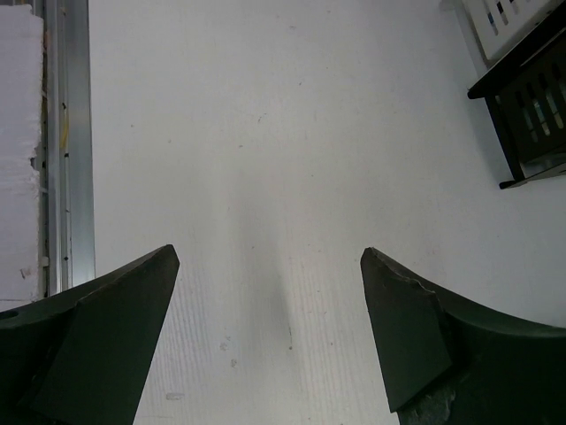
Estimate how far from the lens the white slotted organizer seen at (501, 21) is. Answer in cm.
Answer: That's 31.5 cm.
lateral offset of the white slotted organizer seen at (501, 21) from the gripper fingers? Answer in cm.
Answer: From here, 20.6 cm right.
